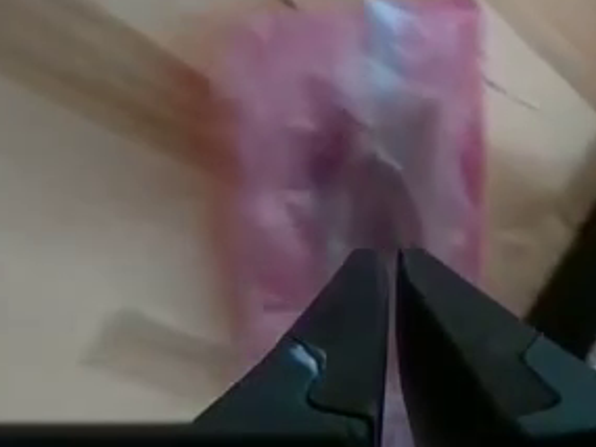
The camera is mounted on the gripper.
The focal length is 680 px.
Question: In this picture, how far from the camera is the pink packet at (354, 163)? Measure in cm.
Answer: 13.6 centimetres

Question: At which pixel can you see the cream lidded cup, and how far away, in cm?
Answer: not in view

